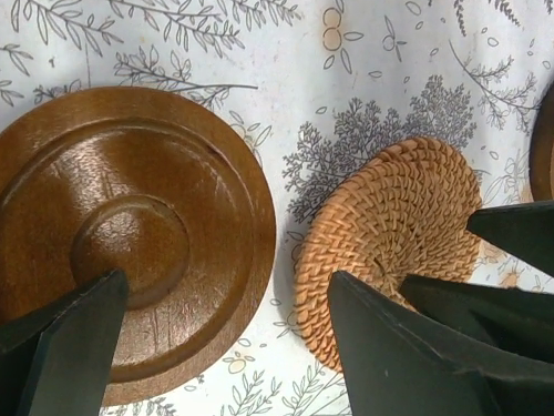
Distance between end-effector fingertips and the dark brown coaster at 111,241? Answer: Roughly 4.0 cm.
